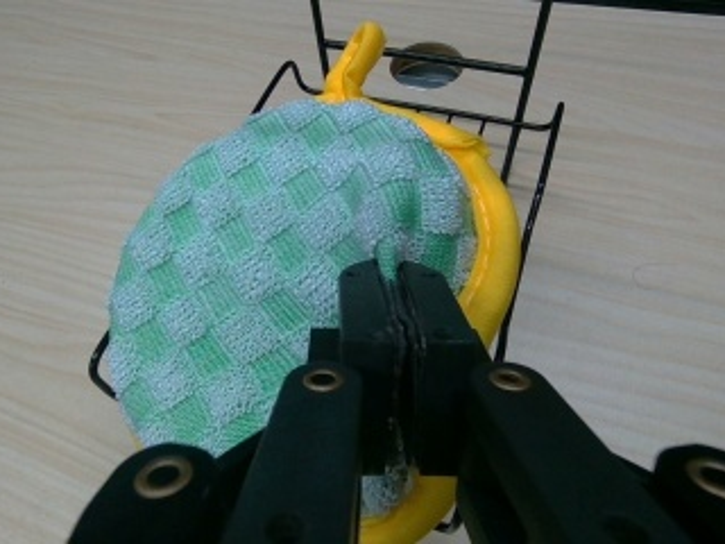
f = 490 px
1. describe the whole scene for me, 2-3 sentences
A black two-fingered gripper is closed on a round fabric pad with a green and pale grey-blue checkered face and yellow trim. The pad lies over a black wire rack. Underneath is a light wood-grain surface.
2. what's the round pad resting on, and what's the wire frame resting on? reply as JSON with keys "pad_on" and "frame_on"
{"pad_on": "black wire rack", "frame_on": "light wood-grain surface"}
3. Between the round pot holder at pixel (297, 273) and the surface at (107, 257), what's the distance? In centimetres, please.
22.0 centimeters
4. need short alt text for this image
A black robot gripper pinching a round checkered cloth pad with a yellow edge.
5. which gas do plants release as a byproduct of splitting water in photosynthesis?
oxygen
